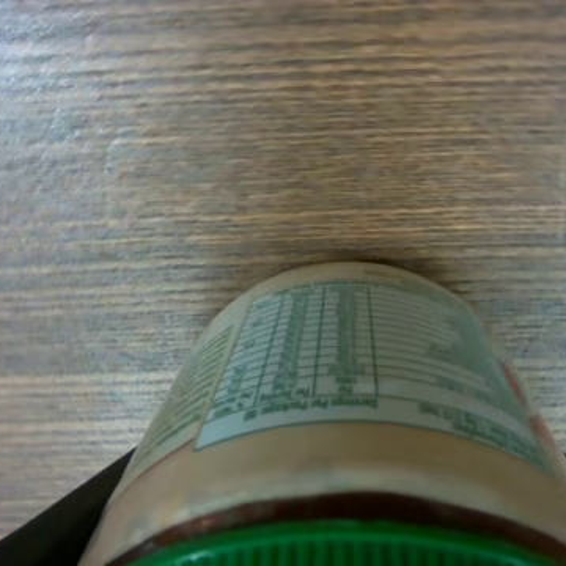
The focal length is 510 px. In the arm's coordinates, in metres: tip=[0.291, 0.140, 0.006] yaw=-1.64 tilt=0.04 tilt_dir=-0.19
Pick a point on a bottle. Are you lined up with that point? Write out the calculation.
Bottle: at (348, 447)
Spot straight below the gripper: (348, 406)
Gap right in the image ≈ 0.000 m
Gap up in the image ≈ 0.030 m, after correcting for the viewing angle (in raw pixels, the point is below the landing spot)
Image right, in the arm's axes = (cos(yaw), sin(yaw)) = (cos(-1.64), sin(-1.64)) = (-0.069, -0.998)
Image up, in the arm's axes = (-sin(yaw), cos(yaw)) = (0.998, -0.069)
Move = gap right × image right + gap up × image up = 0.000 × (-0.069, -0.998) + 0.030 × (0.998, -0.069) = (0.030, -0.002) m
Target = tip + move = (0.291, 0.140) + (0.030, -0.002) = (0.321, 0.138) m
Length of the move = √(0.030² + (-0.002)²) = 0.030 m
Lined up (within 0.02 m)? 0.030 ≥ 0.02, so no
